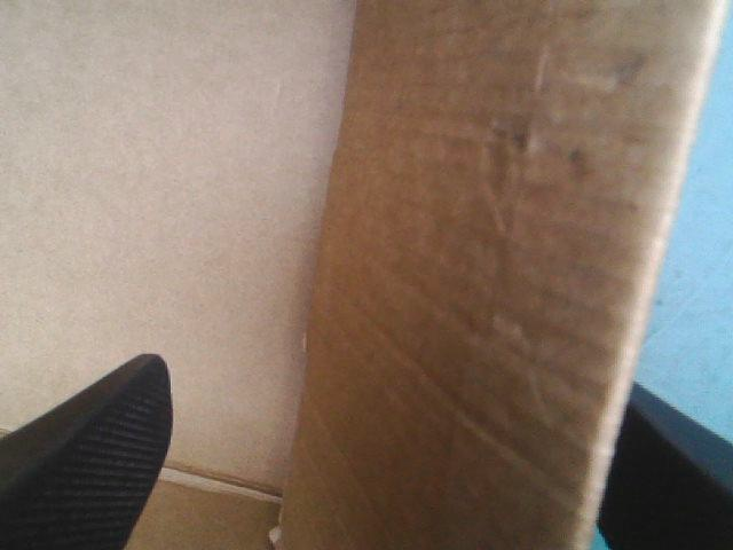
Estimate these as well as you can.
the spot at [128, 177] observed depth: 18 cm.
nearest to cam (the spot at [663, 485]|the spot at [725, 218]): The spot at [663, 485].
range to the spot at [150, 114]: 18 cm.
the spot at [146, 233] distance from viewpoint: 18 cm.
